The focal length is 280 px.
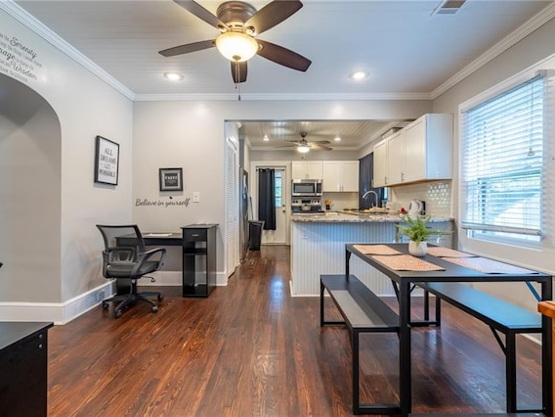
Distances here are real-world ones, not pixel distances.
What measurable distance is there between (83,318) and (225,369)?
1.76 m

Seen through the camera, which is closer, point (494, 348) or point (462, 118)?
point (494, 348)

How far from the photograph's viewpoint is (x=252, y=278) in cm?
419

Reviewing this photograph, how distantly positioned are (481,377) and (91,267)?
3569mm

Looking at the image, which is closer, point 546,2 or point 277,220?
point 546,2

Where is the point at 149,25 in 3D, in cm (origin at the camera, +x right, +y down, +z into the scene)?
(-104, -148, 229)

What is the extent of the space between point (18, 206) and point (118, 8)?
195 centimetres

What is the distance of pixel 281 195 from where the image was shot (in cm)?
751

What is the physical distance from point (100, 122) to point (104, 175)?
23.3 inches

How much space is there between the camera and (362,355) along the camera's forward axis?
2.02 metres

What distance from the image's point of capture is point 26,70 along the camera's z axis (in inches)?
89.5

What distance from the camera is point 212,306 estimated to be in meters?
3.06

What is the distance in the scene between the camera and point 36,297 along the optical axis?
261 cm

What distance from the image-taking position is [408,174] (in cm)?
365

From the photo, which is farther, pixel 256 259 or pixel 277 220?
pixel 277 220

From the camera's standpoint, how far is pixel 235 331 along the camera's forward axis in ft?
8.02

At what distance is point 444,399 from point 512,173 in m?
1.95

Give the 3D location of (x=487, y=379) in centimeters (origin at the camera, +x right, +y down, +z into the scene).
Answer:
(135, 110, 174)

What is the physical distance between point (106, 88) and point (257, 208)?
460cm

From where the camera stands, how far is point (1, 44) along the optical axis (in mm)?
2075

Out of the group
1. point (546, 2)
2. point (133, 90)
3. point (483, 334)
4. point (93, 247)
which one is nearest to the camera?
point (546, 2)

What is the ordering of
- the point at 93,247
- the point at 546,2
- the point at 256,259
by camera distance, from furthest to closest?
1. the point at 256,259
2. the point at 93,247
3. the point at 546,2

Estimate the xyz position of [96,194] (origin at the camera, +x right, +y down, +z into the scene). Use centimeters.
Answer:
(-199, -15, 310)
